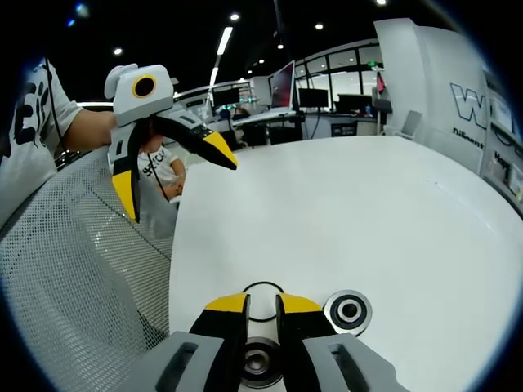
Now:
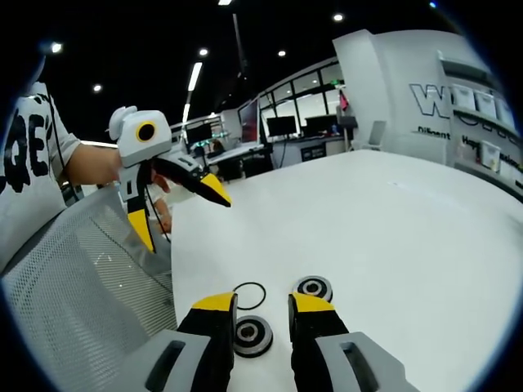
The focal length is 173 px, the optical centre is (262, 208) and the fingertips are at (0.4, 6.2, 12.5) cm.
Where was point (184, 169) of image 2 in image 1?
[185, 127]
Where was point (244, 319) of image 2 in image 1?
[256, 342]
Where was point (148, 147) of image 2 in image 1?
[145, 104]
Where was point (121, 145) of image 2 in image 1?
[116, 102]
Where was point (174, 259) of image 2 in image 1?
[177, 227]
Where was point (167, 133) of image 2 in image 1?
[169, 88]
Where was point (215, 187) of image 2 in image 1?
[220, 147]
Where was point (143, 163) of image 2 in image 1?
[139, 122]
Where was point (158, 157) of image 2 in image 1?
[157, 115]
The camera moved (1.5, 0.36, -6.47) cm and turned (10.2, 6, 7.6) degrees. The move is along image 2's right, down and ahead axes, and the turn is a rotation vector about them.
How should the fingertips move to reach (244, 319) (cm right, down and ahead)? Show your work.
Same point in image 1: (256, 342)
Lens distortion: too large to triangulate
Depth by eye ≈ 14.2 cm
Right of the camera ≈ -1.7 cm
Down from the camera ≈ 10.7 cm
From the fingertips = (right, down, depth) - fingertips = (-1.7, 10.7, 14.2) - (0.4, 6.2, 12.5) = (-2.1, 4.5, 1.7) cm
Is that point where the fingertips would close? no
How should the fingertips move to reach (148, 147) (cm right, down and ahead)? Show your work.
Same point in image 1: (145, 104)
Lens distortion: too large to triangulate
Depth by eye ≈ 17.6 cm
Right of the camera ≈ -14.6 cm
Down from the camera ≈ -7.9 cm
From the fingertips = (right, down, depth) - fingertips = (-14.6, -7.9, 17.6) - (0.4, 6.2, 12.5) = (-15.0, -14.1, 5.1) cm
Is that point where the fingertips would close? no
